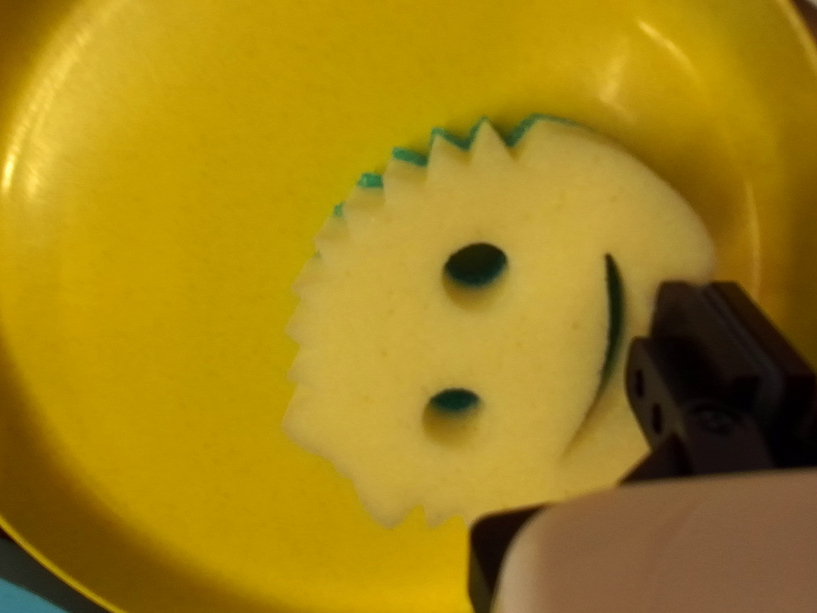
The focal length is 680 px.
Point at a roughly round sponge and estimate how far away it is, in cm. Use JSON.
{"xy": [532, 225], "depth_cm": 15.2}
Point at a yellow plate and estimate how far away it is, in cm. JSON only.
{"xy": [128, 141], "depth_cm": 17.3}
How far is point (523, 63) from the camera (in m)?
0.166
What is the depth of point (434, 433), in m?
0.171
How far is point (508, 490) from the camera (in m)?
0.173
